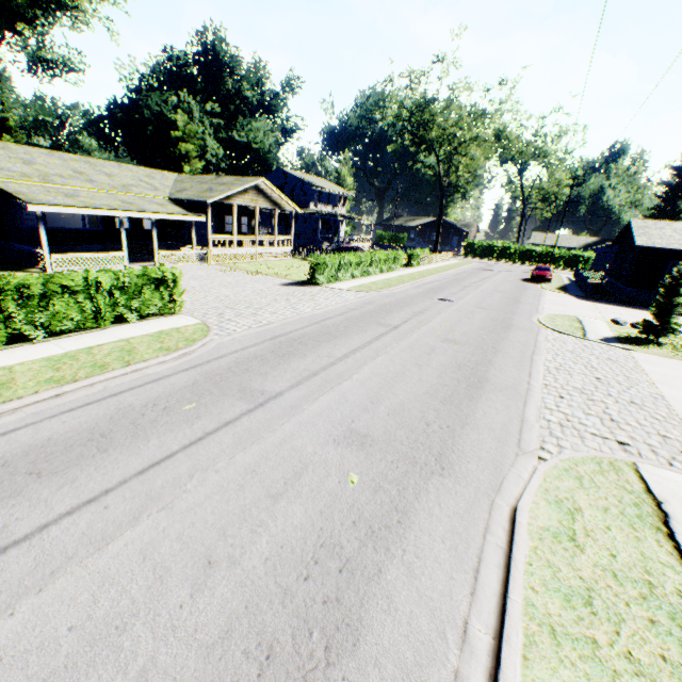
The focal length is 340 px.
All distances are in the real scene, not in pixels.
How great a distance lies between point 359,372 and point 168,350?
18.1ft

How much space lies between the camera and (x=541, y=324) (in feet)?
57.4

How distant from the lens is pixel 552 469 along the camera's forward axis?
632cm

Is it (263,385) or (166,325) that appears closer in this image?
(263,385)

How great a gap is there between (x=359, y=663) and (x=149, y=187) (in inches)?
1220

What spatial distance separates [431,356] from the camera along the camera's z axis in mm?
11594

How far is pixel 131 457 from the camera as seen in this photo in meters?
5.71

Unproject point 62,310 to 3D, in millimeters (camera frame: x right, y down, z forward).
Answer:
(-8038, -876, 9836)

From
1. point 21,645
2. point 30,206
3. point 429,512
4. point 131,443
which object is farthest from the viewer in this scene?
point 30,206

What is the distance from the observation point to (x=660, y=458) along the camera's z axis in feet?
23.2

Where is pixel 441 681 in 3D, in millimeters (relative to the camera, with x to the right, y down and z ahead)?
(969, 3276, 3281)

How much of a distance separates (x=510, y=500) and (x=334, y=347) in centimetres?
701

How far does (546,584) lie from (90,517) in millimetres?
5926

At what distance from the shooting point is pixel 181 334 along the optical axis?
11109mm

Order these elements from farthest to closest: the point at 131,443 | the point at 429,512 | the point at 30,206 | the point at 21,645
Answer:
the point at 30,206 → the point at 131,443 → the point at 429,512 → the point at 21,645

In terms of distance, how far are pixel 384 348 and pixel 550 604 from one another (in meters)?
8.44

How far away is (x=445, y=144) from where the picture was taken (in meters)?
39.5

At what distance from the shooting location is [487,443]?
704cm

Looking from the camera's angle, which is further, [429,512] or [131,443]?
[131,443]

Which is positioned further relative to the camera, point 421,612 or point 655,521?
point 655,521

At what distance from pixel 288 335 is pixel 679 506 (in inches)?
411

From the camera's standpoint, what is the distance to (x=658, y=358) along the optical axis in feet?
45.7

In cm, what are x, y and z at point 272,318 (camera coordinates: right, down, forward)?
(-283, -94, 1402)
